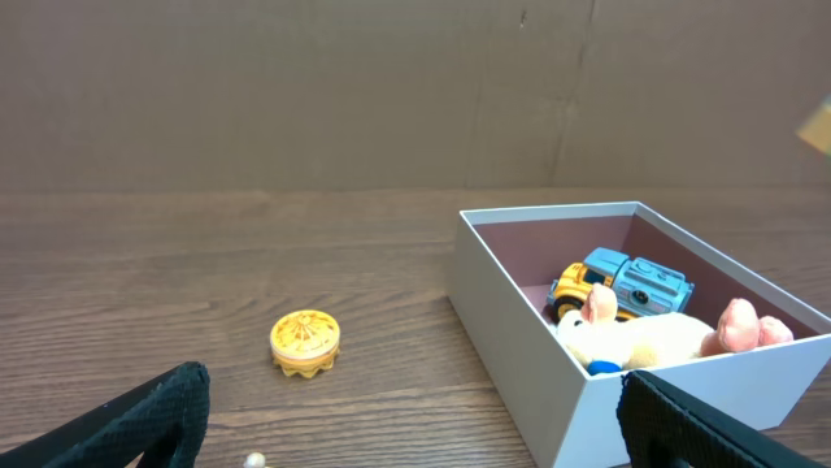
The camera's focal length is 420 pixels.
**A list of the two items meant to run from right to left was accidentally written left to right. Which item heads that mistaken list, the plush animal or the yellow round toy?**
the yellow round toy

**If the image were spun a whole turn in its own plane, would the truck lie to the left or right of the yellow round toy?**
right

